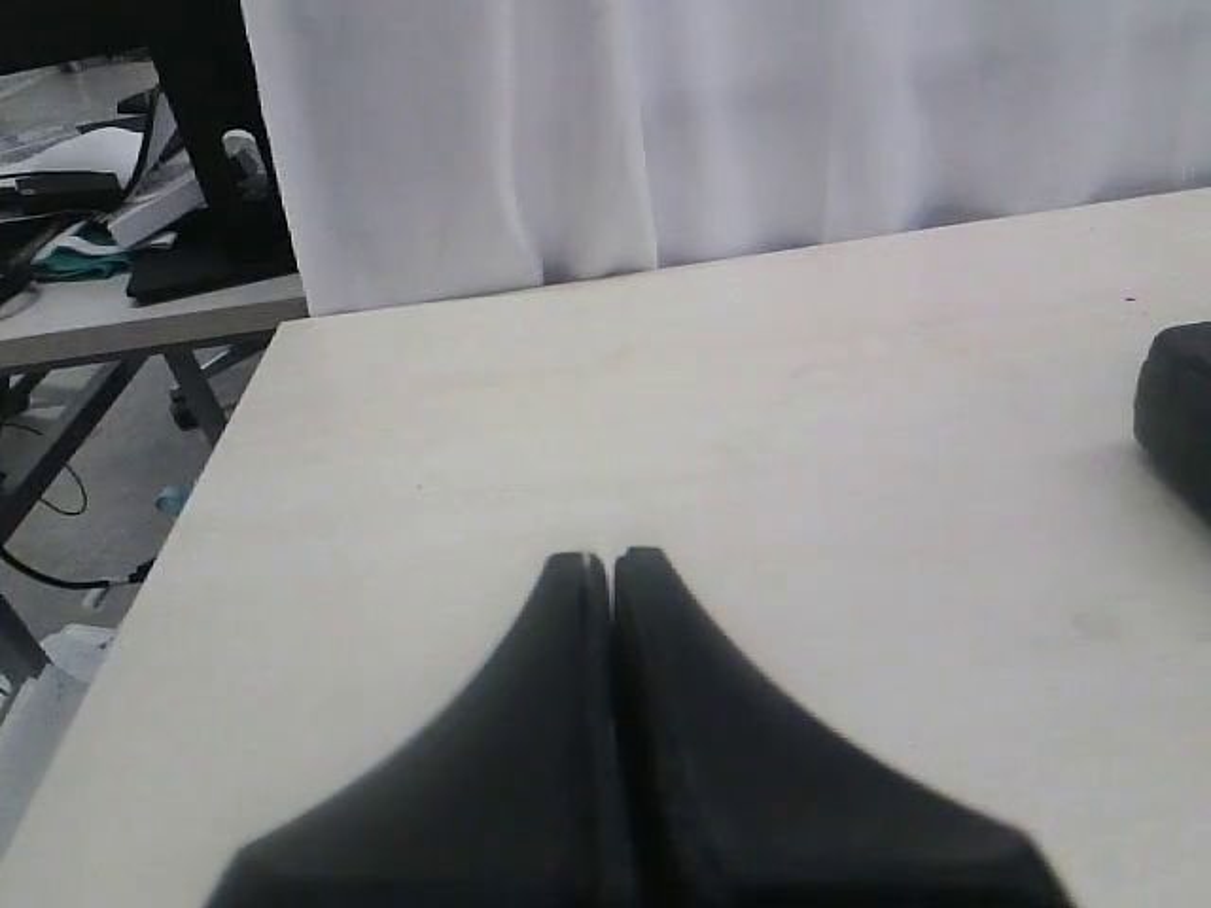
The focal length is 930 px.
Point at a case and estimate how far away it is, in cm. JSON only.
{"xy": [1177, 405], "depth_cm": 39.0}
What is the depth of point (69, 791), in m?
0.349
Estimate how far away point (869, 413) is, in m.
0.495
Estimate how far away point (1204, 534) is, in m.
0.387
